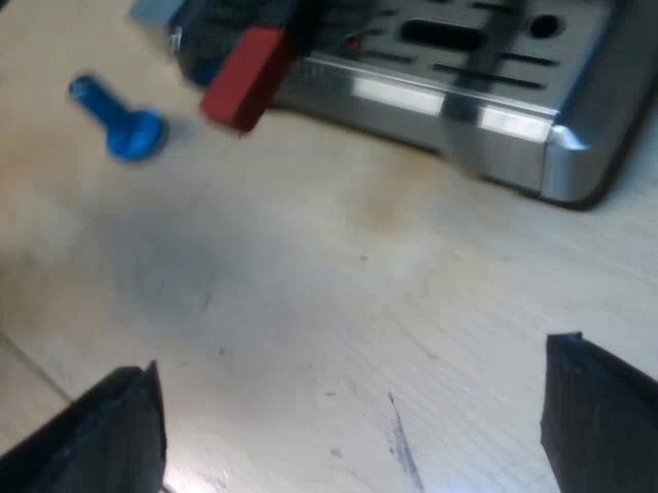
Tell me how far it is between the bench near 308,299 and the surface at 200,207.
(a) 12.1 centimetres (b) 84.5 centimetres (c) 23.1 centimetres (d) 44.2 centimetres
a
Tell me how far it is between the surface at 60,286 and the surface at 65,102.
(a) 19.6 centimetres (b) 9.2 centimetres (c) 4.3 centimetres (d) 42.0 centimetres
a
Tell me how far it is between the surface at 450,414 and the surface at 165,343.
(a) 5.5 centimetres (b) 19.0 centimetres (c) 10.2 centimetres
b
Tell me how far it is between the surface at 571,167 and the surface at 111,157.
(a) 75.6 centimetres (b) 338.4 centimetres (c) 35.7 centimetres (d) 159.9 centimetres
c
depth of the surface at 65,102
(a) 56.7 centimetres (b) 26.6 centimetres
a
